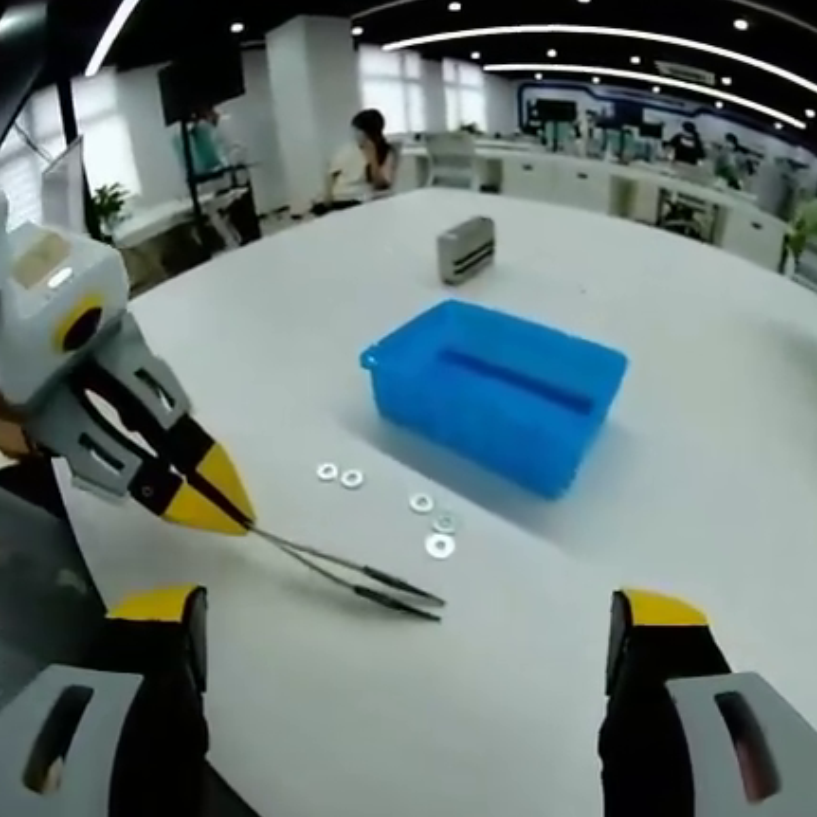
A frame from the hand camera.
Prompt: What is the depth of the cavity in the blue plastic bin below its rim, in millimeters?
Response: 49 mm.

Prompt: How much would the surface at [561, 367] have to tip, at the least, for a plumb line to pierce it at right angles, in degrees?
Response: 81 degrees.

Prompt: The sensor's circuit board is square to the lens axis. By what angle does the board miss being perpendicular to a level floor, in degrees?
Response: 40 degrees.

